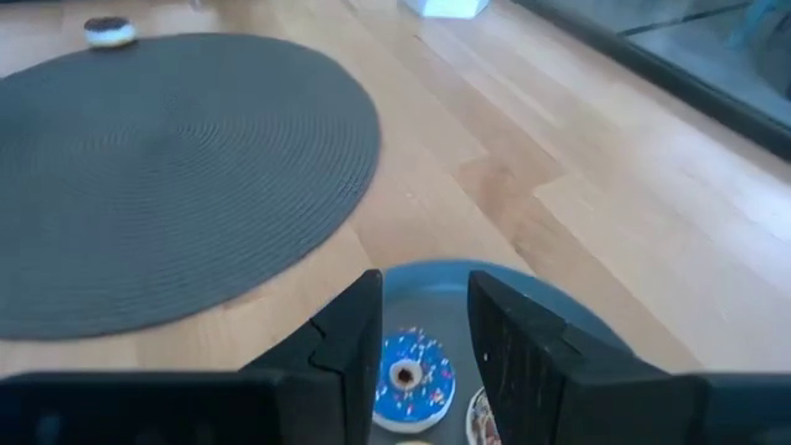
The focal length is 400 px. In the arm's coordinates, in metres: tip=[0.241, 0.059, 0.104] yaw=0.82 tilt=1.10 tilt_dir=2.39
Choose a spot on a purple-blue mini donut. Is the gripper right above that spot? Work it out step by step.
Purple-blue mini donut: pixel (408, 377)
Going straight down, the gripper lands at: (417, 410)
Gap right in the picture ≈ -0.004 m
Gap up in the picture ≈ 0.016 m
Picture right, in the arm's axes = (cos(yaw), sin(yaw)) = (cos(0.82), sin(0.82)) = (0.682, 0.731)
Picture up, in the arm's axes = (-sin(yaw), cos(yaw)) = (-0.731, 0.682)
Move = gap right * picture right + gap up * picture up = -0.004 * (0.682, 0.731) + 0.016 * (-0.731, 0.682) = (-0.014, 0.008) m
Target = tip + move = (0.241, 0.059) + (-0.014, 0.008) = (0.227, 0.067) m
Distance to move = sqrt((-0.014)^2 + 0.008^2) = 0.016 m
Lined up (within 0.02 m)? 0.016 < 0.02, so yes
